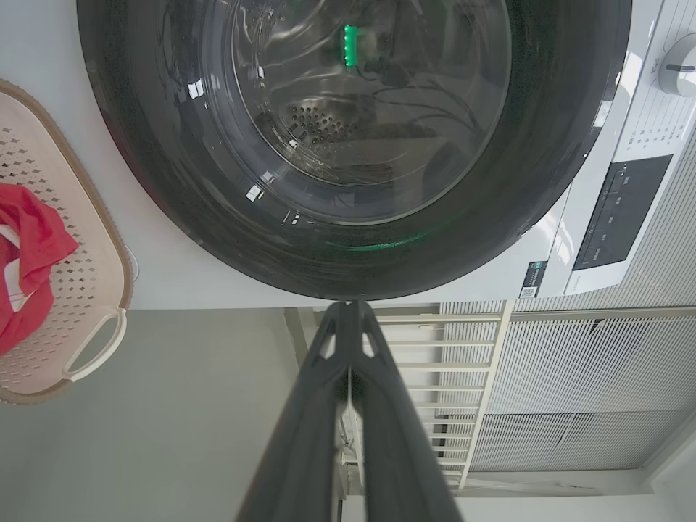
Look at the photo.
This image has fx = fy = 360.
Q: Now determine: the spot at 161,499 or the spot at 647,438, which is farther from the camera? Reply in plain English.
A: Of the spot at 161,499 and the spot at 647,438, the one farther from the camera is the spot at 647,438.
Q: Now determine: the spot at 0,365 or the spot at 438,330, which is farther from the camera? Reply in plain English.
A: Of the spot at 0,365 and the spot at 438,330, the one farther from the camera is the spot at 438,330.
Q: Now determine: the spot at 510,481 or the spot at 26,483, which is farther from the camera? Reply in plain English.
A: Of the spot at 510,481 and the spot at 26,483, the one farther from the camera is the spot at 510,481.
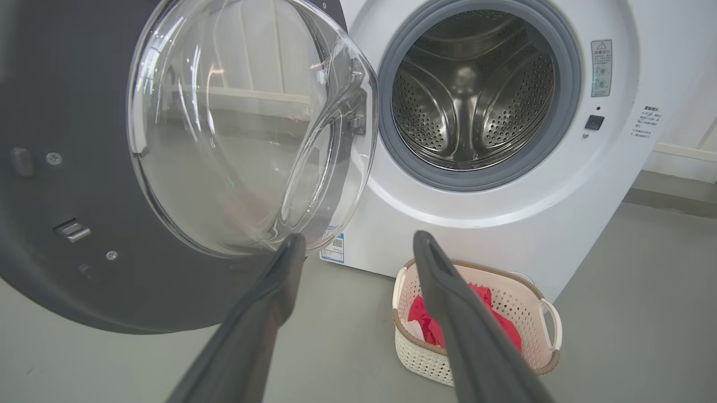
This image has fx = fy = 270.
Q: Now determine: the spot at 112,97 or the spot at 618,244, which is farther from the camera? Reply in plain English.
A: Of the spot at 112,97 and the spot at 618,244, the one farther from the camera is the spot at 618,244.
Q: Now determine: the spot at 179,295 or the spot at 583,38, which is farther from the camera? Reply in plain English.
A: Of the spot at 179,295 and the spot at 583,38, the one farther from the camera is the spot at 583,38.
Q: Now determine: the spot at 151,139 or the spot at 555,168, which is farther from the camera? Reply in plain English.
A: Of the spot at 151,139 and the spot at 555,168, the one farther from the camera is the spot at 555,168.
